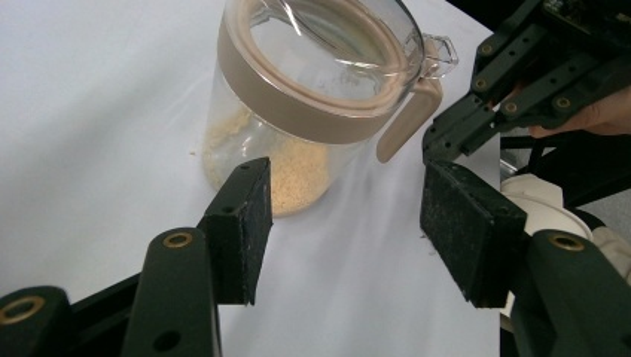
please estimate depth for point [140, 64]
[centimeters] 20.5
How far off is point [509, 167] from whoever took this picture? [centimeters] 135.6
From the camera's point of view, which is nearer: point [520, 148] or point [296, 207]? point [296, 207]
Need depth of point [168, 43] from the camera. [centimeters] 22.2
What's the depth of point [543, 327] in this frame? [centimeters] 6.4
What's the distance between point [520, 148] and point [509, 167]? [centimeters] 11.3
